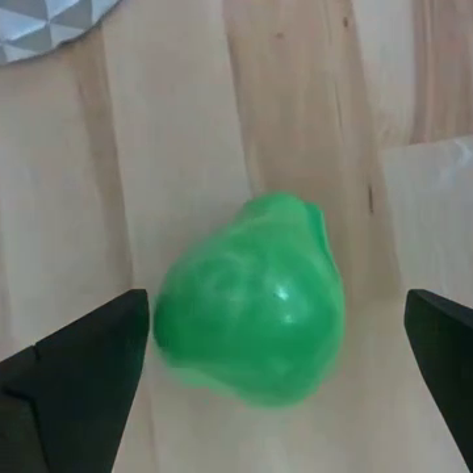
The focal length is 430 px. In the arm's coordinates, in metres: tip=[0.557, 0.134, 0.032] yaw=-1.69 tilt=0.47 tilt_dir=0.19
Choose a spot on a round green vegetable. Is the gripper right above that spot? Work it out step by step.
Round green vegetable: at (248, 310)
Going straight down, the gripper lands at: (290, 308)
Gap right in the image ≈ -0.008 m
Gap up in the image ≈ 0.000 m
Image right, in the arm's axes = (cos(yaw), sin(yaw)) = (cos(-1.69), sin(-1.69)) = (-0.119, -0.993)
Image up, in the arm's axes = (-sin(yaw), cos(yaw)) = (0.993, -0.119)
Move = gap right × image right + gap up × image up = -0.008 × (-0.119, -0.993) + 0.000 × (0.993, -0.119) = (0.001, 0.008) m
New position = tip + move = (0.557, 0.134) + (0.001, 0.008) = (0.558, 0.142) m
Length of the move = √(0.001² + 0.008²) = 0.008 m
Lined up (within 0.02 m)? 0.008 < 0.02, so yes
